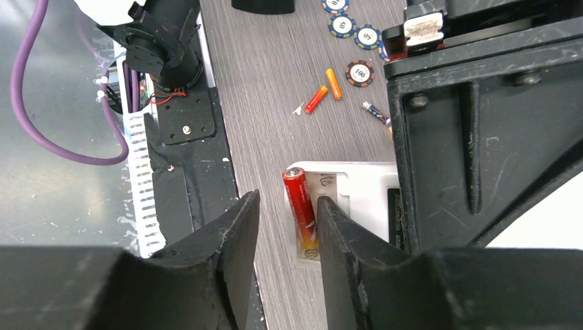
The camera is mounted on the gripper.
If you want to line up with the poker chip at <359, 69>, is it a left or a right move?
right
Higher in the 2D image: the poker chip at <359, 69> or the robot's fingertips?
the poker chip at <359, 69>
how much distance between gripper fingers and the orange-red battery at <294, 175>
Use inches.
approximately 0.9in
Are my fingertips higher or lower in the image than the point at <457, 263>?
higher
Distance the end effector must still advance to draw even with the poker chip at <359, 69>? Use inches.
approximately 11.1in
